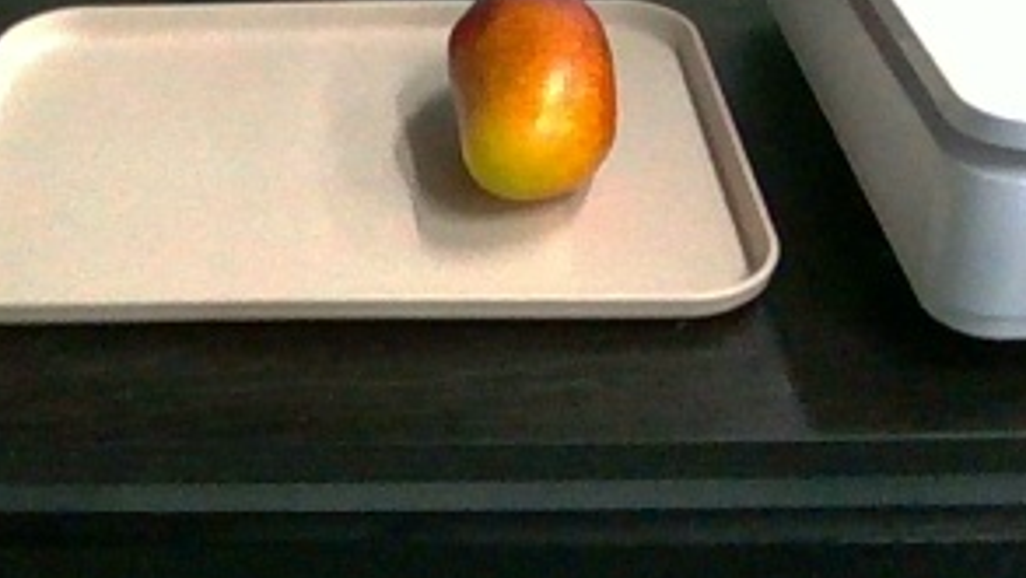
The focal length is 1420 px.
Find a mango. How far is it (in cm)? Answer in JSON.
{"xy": [530, 92], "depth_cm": 48.3}
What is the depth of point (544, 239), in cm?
48.3
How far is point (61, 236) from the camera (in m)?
0.495
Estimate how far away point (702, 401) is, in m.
0.413
